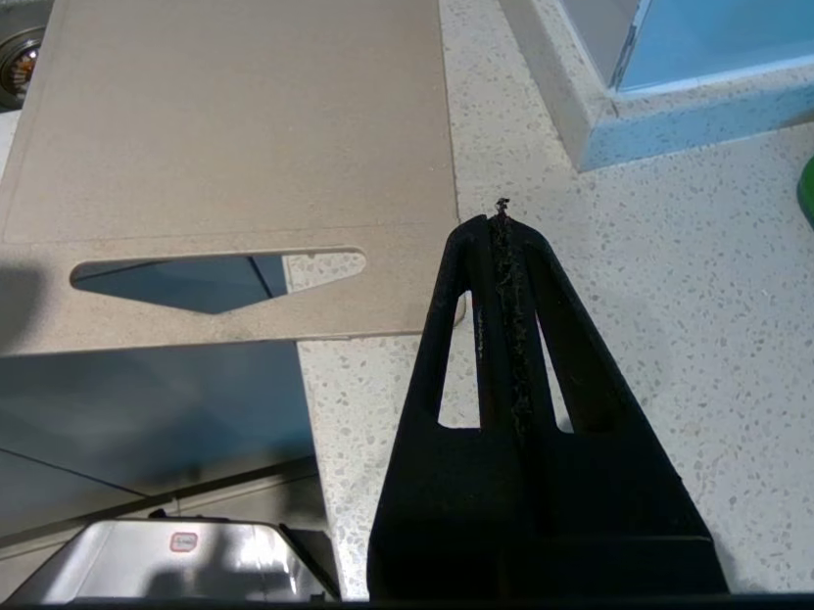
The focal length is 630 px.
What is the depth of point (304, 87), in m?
0.38
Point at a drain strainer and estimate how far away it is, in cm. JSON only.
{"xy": [8, 68], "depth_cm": 65.3}
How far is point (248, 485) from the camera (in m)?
1.11
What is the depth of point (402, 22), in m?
0.40
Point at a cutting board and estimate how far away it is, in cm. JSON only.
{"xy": [234, 131], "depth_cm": 36.4}
